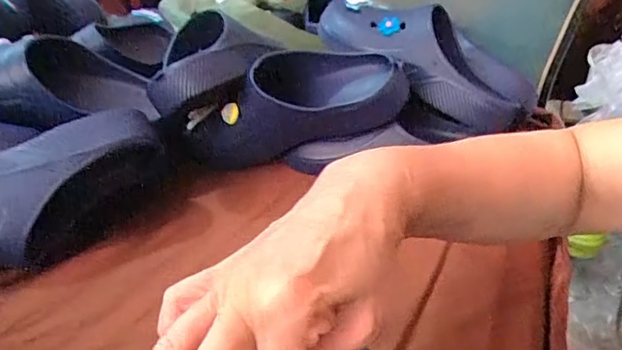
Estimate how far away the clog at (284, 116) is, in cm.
58.8
